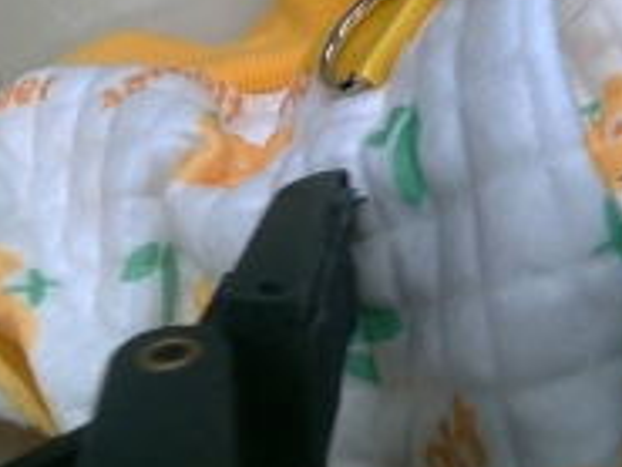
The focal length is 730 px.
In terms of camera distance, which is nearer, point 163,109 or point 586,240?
point 586,240

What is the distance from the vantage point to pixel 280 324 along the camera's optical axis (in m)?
0.070

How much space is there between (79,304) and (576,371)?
3.33 inches

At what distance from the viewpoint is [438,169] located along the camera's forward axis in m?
0.086

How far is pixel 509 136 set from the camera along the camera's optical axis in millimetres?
77

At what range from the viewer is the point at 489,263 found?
7.9 centimetres

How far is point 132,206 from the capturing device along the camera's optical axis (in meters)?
0.130

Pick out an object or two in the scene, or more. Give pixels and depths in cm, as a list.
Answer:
- quilted cloth (492, 290): 7.9 cm

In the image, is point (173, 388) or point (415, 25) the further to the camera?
point (415, 25)

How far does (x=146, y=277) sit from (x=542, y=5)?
0.079m

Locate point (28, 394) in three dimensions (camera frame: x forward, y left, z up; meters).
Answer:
(0.126, 0.045, -0.026)

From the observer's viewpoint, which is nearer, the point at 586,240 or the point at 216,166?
the point at 586,240

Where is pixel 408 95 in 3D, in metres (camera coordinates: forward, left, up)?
(0.095, -0.013, 0.018)

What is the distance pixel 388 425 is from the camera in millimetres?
103

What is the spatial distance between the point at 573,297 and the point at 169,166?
0.079 meters

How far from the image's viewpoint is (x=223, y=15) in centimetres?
21.0

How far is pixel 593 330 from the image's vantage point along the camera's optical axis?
0.247 feet
